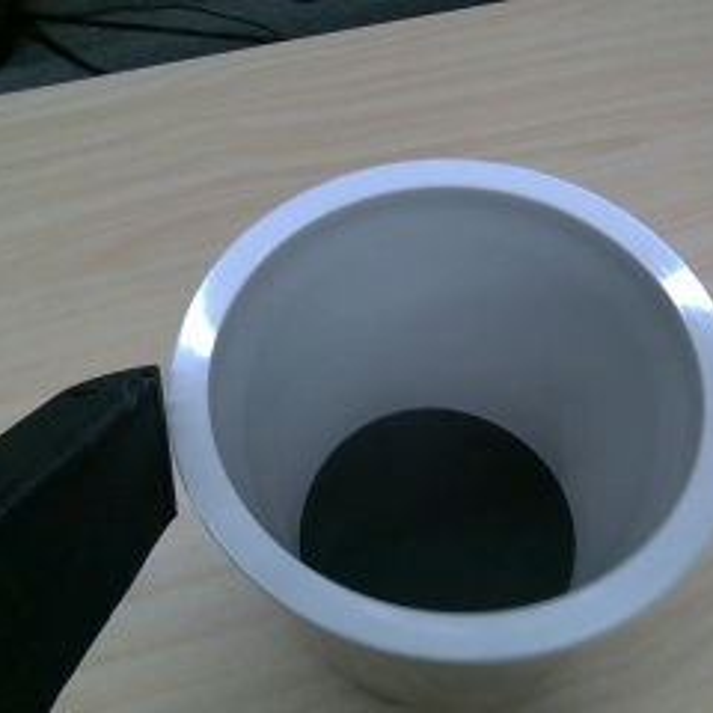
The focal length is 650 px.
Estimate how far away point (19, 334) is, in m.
0.21
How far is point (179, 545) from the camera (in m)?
0.17
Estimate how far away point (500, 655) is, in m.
0.08
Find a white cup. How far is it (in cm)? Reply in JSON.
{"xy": [447, 283], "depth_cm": 13.5}
